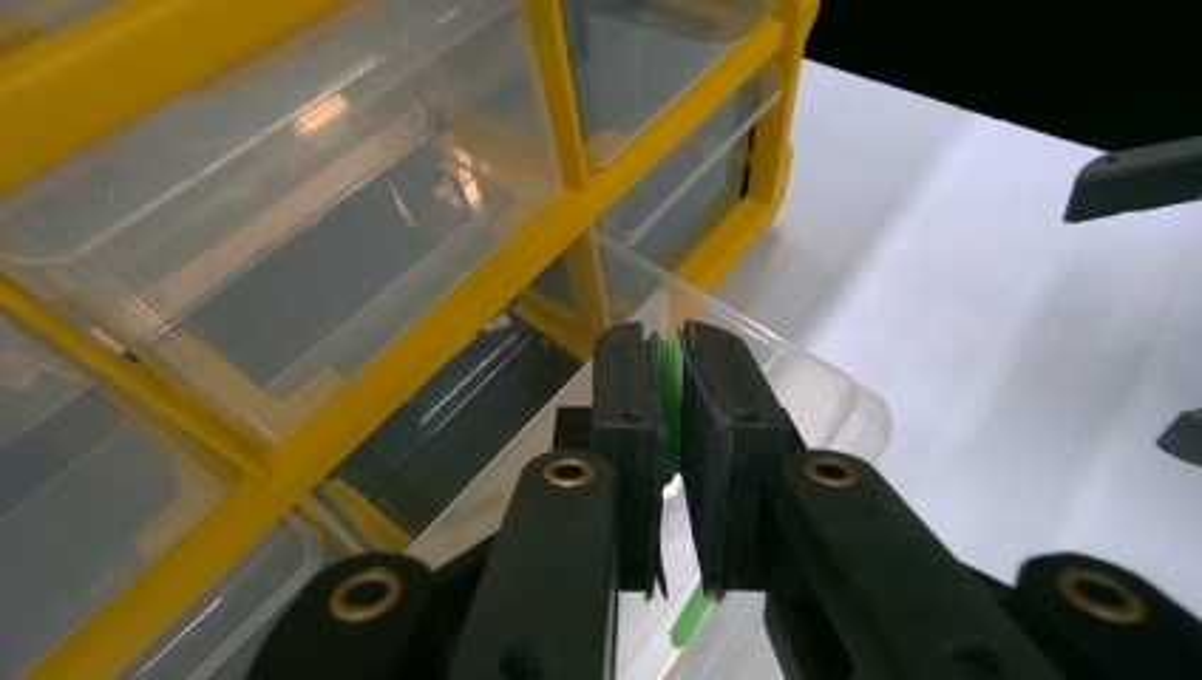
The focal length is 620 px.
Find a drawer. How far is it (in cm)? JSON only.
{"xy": [262, 230], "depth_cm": 12.3}
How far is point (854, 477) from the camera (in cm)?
7.0
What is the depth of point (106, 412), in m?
0.12
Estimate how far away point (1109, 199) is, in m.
0.21
